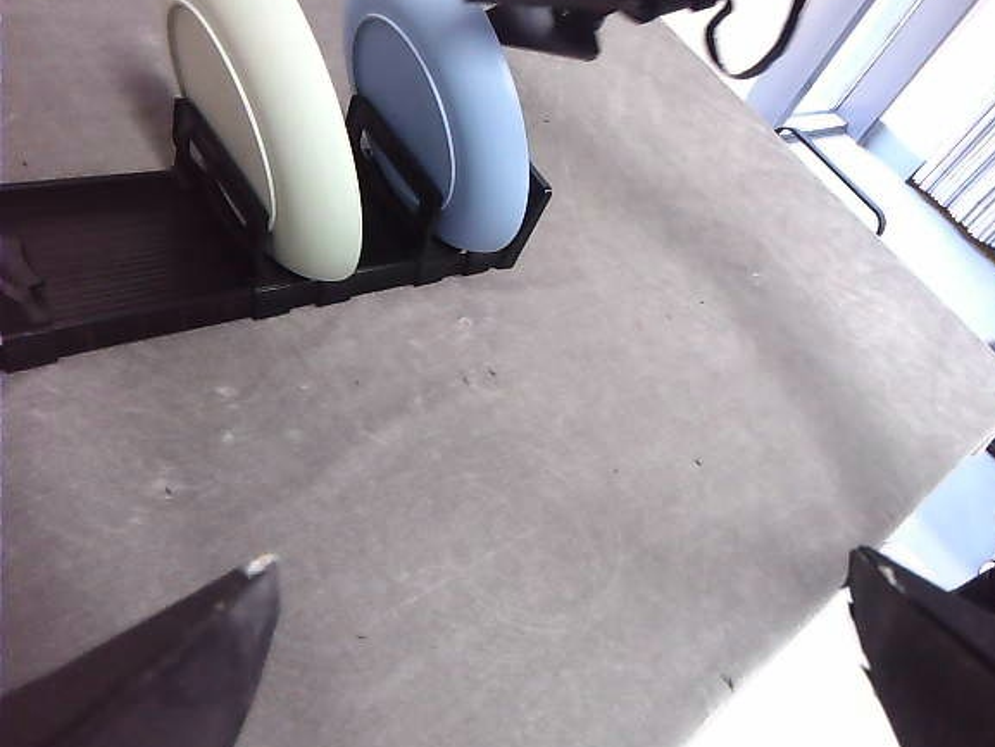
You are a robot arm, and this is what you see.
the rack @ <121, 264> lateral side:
Left.
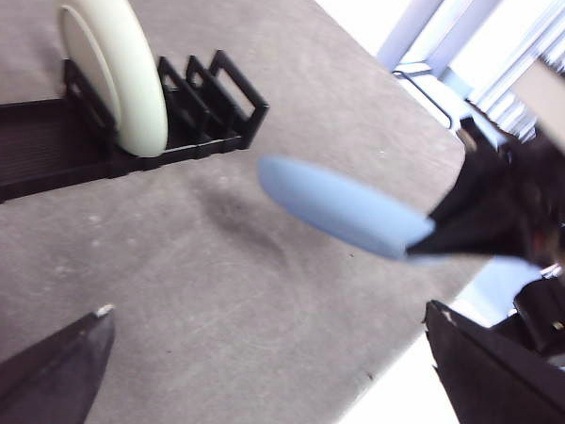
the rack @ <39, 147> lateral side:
Left.
